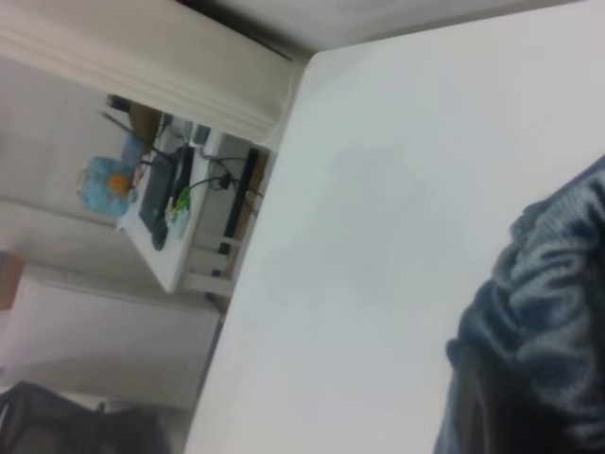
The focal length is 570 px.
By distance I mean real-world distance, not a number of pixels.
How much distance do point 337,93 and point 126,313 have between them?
2.666 meters

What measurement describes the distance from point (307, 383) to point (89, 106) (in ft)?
9.147

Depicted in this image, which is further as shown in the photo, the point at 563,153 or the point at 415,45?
the point at 415,45

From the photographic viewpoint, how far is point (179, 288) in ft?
5.697

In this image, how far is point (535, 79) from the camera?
40.3 cm

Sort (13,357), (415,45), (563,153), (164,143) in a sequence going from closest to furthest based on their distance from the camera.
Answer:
(563,153)
(415,45)
(164,143)
(13,357)

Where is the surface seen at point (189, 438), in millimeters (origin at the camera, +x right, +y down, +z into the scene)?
(-153, 292, 820)

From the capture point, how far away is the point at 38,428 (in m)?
2.697

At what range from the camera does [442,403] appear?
398 millimetres

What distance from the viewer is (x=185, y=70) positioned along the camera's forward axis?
0.820m

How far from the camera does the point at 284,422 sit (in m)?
0.587

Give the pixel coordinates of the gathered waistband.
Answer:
(548, 312)

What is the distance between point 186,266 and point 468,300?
1.384 meters

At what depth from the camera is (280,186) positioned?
772mm

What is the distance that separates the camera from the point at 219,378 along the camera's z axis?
0.777 meters

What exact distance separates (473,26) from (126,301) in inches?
112.67

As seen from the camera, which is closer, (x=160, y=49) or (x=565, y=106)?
(x=565, y=106)

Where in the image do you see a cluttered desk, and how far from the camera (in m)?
(161, 199), 2.036 m

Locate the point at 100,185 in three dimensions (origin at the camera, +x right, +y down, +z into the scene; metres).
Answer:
(-0.913, -0.217, 2.680)
